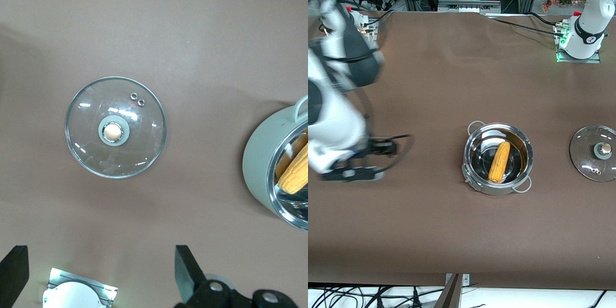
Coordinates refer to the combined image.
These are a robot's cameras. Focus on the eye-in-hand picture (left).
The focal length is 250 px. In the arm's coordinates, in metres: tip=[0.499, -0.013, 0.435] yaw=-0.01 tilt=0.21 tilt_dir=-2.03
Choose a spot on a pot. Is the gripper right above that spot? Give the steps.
Pot: pixel (260, 170)
Where the gripper would land: (130, 132)
Offset right in the picture ~ 0.260 m
Offset up in the picture ~ -0.057 m
Picture right, in the arm's axes = (cos(yaw), sin(yaw)) = (cos(-0.01), sin(-0.01)) = (1.000, -0.010)
Picture up, in the arm's axes = (-sin(yaw), cos(yaw)) = (0.010, 1.000)
Move = offset right * picture right + offset up * picture up = 0.260 * (1.000, -0.010) + (-0.057) * (0.010, 1.000) = (0.259, -0.060) m
Goal = tip + move = (0.499, -0.013) + (0.259, -0.060) = (0.758, -0.073) m
Distance to move = sqrt(0.259**2 + (-0.060)**2) = 0.266 m
Lined up (within 0.02 m)? 0.266 >= 0.02, so no
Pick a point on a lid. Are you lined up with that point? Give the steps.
Lid: pixel (115, 136)
Where the gripper would land: (130, 132)
Offset right in the picture ~ -0.029 m
Offset up in the picture ~ 0.001 m
Picture right, in the arm's axes = (cos(yaw), sin(yaw)) = (cos(-0.01), sin(-0.01)) = (1.000, -0.010)
Picture up, in the arm's axes = (-sin(yaw), cos(yaw)) = (0.010, 1.000)
Move = offset right * picture right + offset up * picture up = -0.029 * (1.000, -0.010) + 0.001 * (0.010, 1.000) = (-0.029, 0.001) m
Goal = tip + move = (0.499, -0.013) + (-0.029, 0.001) = (0.470, -0.012) m
Distance to move = sqrt((-0.029)**2 + 0.001**2) = 0.029 m
Lined up (within 0.02 m)? 0.029 >= 0.02, so no
